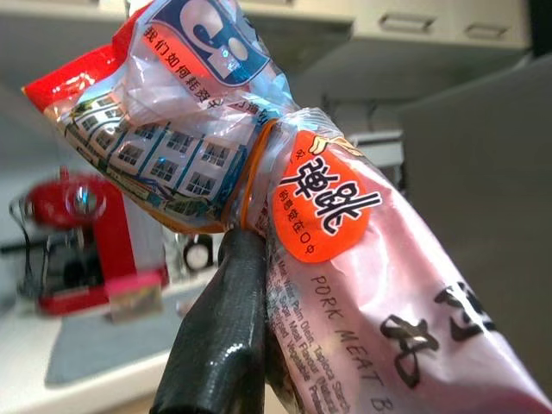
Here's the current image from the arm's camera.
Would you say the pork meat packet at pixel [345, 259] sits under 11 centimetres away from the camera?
yes
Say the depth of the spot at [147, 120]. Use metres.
Maybe 0.079 metres.
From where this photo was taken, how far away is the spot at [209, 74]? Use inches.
About 3.3 inches.
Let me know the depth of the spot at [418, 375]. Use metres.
Approximately 0.061 metres.
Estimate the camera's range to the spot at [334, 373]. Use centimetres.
I'd say 6.2 centimetres.
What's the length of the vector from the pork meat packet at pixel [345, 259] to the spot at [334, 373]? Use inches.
About 0.8 inches apart.
